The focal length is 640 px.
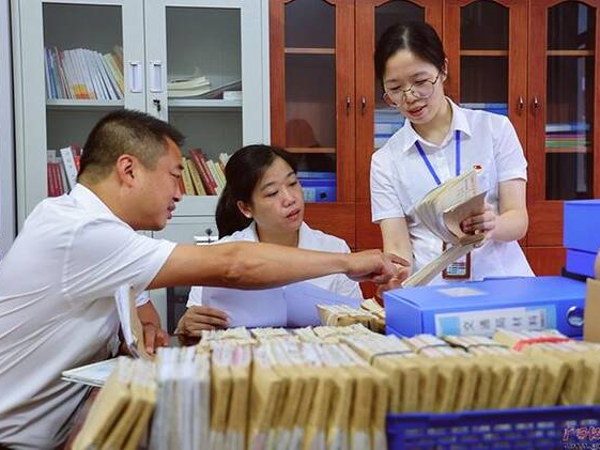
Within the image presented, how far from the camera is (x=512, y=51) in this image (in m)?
2.62

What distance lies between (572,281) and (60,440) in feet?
3.04

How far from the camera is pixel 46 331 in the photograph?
1.18 metres

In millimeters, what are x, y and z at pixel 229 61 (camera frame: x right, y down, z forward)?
(-288, -668, 2617)

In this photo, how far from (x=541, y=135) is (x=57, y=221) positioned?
6.87 feet

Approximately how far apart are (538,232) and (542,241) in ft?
0.13

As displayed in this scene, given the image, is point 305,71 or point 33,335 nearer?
point 33,335

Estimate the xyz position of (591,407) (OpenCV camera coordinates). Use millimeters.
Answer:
(284, 178, 616)

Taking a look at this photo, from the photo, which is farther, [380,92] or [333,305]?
[380,92]

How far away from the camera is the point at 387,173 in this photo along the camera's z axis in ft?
5.76

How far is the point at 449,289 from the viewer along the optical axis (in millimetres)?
929

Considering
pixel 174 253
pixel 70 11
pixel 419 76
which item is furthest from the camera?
pixel 70 11

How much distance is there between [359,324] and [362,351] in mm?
328

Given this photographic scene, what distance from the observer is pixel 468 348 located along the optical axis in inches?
26.4

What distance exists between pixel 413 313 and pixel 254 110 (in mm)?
1856

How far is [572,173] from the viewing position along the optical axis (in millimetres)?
2708

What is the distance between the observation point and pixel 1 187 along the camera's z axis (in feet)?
7.88

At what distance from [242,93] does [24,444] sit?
171cm

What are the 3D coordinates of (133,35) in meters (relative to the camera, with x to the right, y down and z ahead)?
(-0.65, -0.74, 2.50)

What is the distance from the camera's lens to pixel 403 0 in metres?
2.60

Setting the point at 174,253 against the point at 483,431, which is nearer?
the point at 483,431

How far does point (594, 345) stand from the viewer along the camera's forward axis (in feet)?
2.26

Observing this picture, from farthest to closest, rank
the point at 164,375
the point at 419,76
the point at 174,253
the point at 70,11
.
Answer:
the point at 70,11, the point at 419,76, the point at 174,253, the point at 164,375
